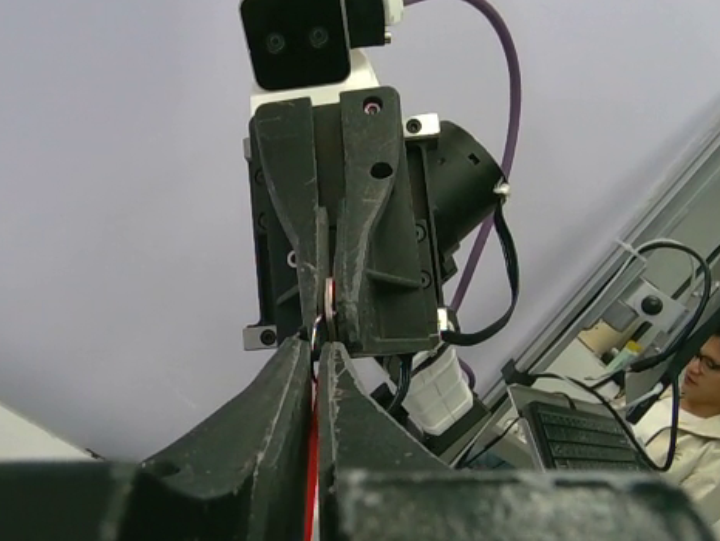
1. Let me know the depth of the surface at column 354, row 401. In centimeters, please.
Close to 10.1 cm.
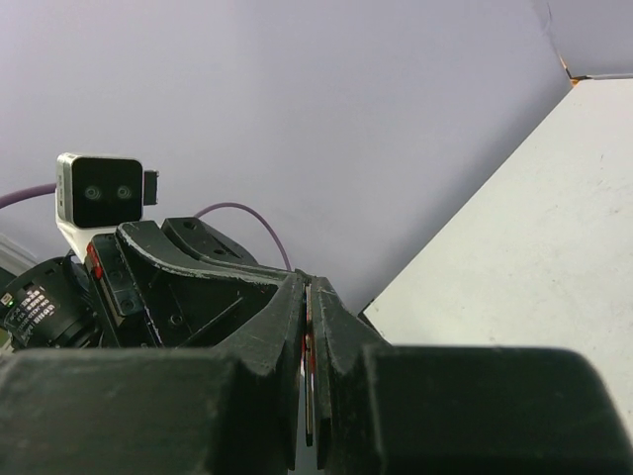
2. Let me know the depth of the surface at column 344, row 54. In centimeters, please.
Close to 73.3 cm.
